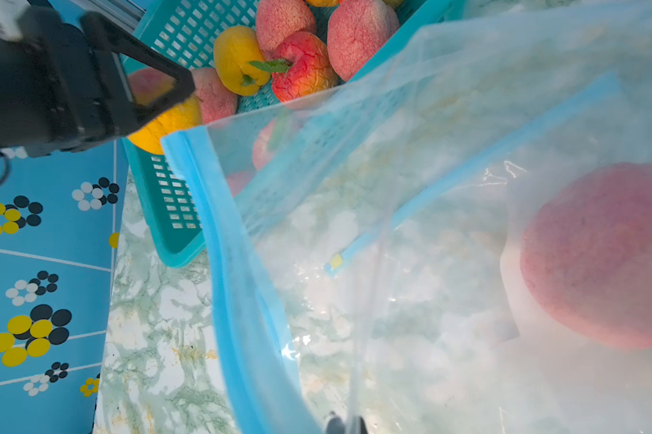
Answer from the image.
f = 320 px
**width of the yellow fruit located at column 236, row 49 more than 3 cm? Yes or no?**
Yes

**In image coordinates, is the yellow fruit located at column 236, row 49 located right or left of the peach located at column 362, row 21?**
Left

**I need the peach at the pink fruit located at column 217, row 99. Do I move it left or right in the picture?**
Left

